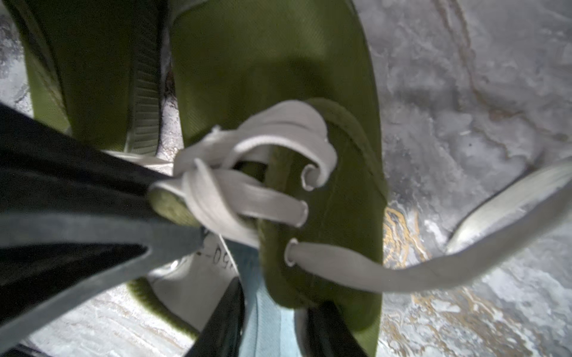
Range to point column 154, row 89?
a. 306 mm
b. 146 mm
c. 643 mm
b. 146 mm
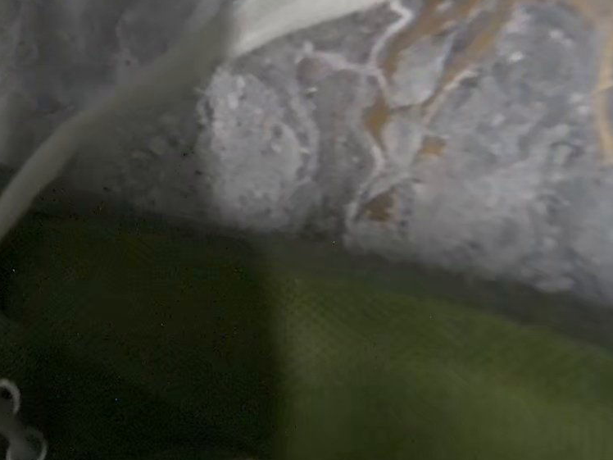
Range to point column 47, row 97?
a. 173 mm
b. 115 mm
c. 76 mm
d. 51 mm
b. 115 mm
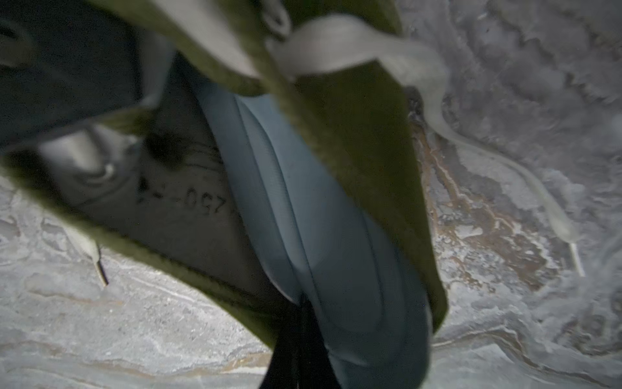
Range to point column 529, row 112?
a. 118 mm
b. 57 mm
a. 118 mm
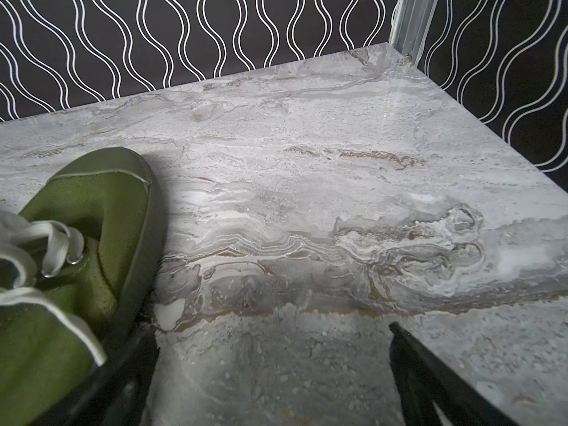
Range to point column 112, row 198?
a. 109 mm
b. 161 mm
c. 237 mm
b. 161 mm
